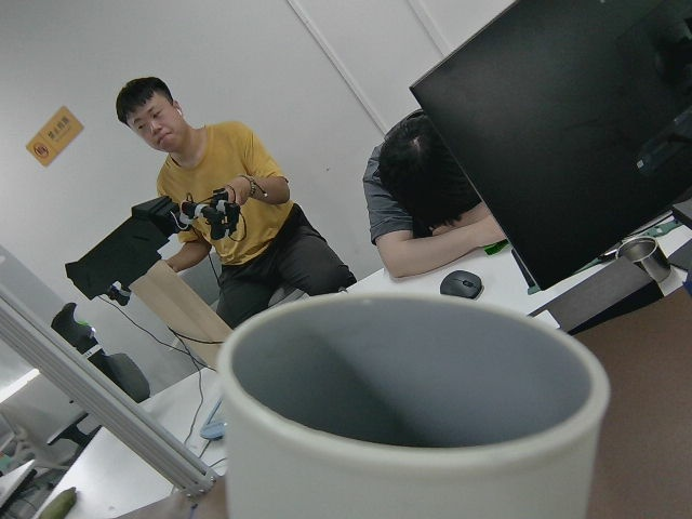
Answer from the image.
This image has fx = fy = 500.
Operator: What's the distance to the point at column 676, row 52 from the camera position? Answer in m.
Robot: 0.555
Operator: How far is the point at column 304, row 351 from where the picture was taken? Answer in m.
Robot: 0.139
Operator: What's the range from the camera to the point at column 457, row 354? Answer in m.
Robot: 0.141
Operator: Which has the larger distance to the camera, the point at column 451, row 468 or the point at column 588, row 341?
Robot: point at column 588, row 341
Operator: does the point at column 273, row 105 sit closer to the lens than the point at column 120, row 235 does
(yes/no)
Robot: no
Operator: For the log: distance between the point at column 457, row 354 and the point at column 451, row 468? Answer in m.
Robot: 0.064
